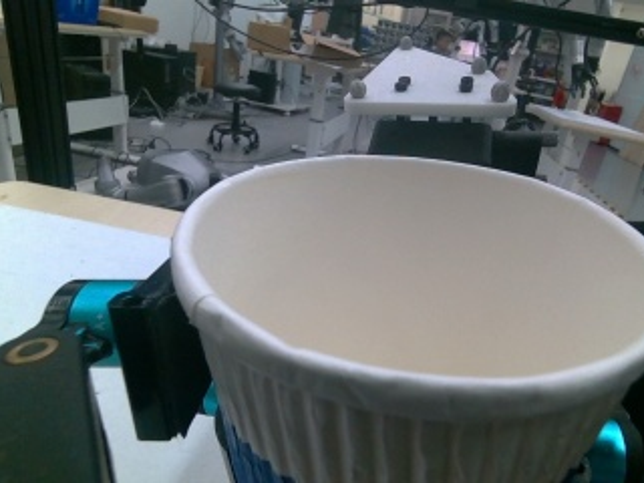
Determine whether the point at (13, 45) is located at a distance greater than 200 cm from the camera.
nope
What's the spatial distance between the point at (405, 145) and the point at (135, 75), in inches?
162.2 in
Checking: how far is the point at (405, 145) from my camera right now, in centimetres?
14.2 cm
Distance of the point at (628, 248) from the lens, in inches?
3.0 in
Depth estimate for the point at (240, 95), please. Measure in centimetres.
335.5 cm
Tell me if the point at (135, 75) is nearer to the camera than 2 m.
nope
